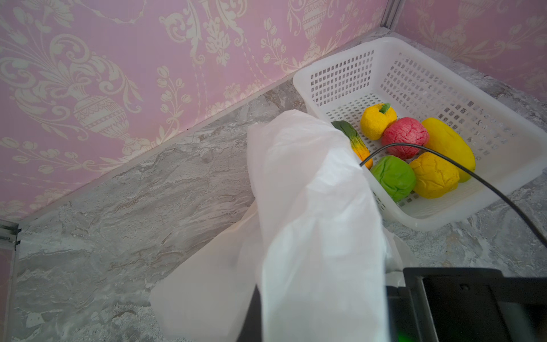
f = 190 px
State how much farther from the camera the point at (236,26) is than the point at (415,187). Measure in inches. 3.4 inches
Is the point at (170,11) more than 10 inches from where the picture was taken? yep
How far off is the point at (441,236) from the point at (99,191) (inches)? 27.6 inches
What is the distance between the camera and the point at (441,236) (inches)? 12.9 inches
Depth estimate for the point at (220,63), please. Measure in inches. 18.1 inches
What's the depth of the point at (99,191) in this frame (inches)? 17.5 inches
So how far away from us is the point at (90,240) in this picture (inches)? 15.2 inches
